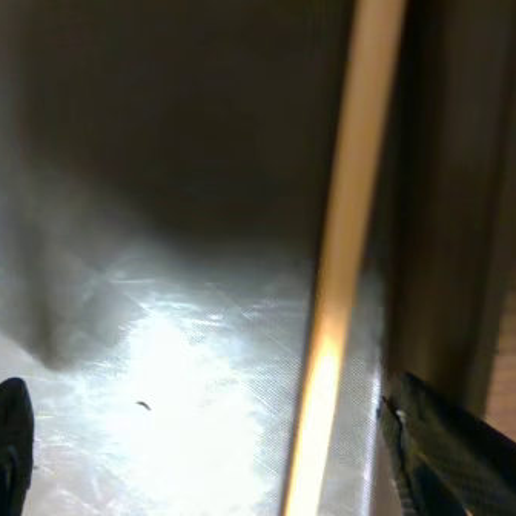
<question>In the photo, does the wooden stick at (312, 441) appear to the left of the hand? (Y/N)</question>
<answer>N</answer>
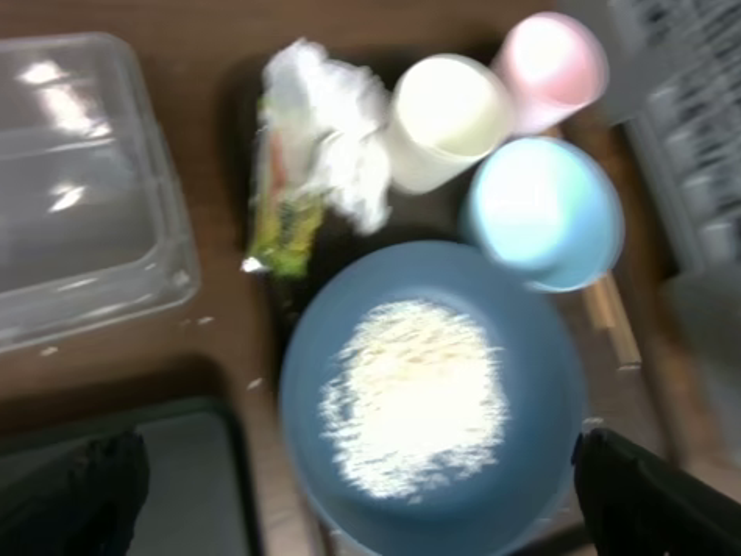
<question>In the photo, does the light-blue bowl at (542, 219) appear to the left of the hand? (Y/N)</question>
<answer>N</answer>
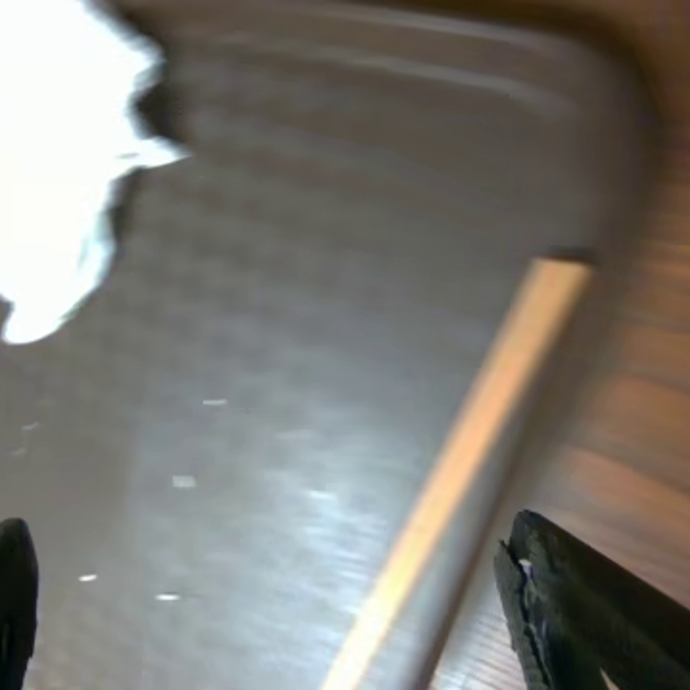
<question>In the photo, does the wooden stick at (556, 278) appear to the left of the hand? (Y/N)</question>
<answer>N</answer>
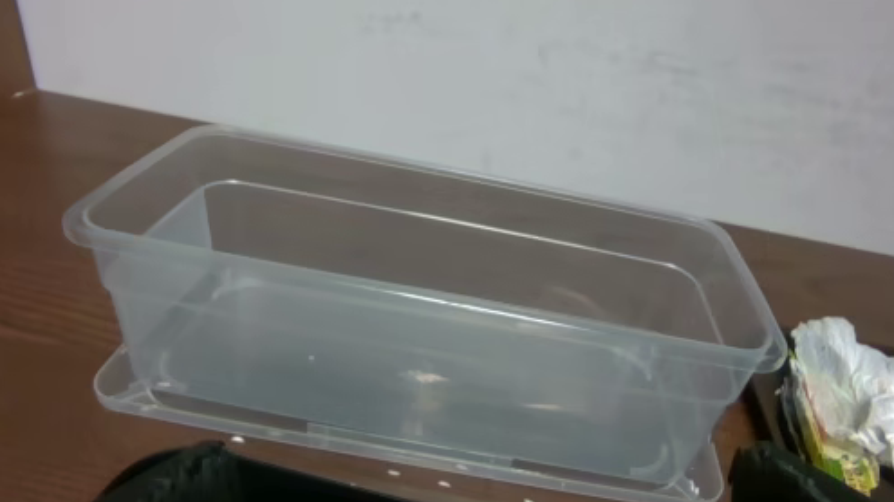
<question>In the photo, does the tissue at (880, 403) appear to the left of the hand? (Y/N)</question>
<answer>N</answer>
